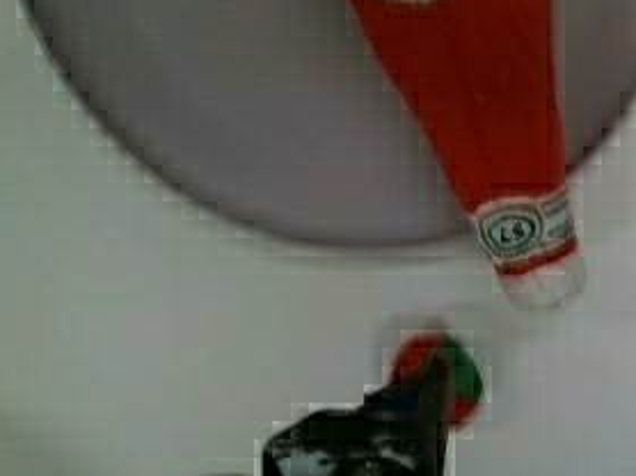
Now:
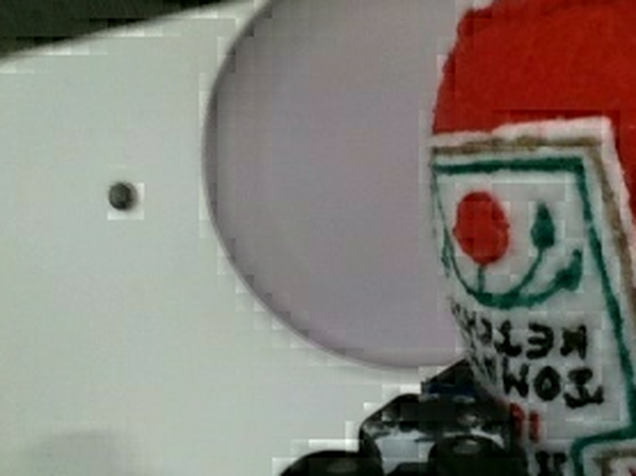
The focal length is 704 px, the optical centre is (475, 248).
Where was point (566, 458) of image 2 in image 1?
moved
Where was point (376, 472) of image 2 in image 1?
on the gripper
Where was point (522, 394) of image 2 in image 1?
moved
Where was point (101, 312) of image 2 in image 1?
out of view
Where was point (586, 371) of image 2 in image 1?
moved
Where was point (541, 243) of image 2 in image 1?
moved
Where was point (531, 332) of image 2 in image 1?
moved
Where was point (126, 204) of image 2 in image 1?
out of view
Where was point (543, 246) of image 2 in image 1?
moved
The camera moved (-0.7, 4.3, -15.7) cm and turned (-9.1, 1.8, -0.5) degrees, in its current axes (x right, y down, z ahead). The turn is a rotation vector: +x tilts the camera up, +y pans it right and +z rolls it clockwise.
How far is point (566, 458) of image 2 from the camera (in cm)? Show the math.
Same point in image 1: it moved, so can't triangulate
Depth ≈ 12.5 cm
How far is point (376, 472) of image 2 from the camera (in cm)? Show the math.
Same point in image 1: it moves with the camera, so can't triangulate
Depth ≈ 10.3 cm
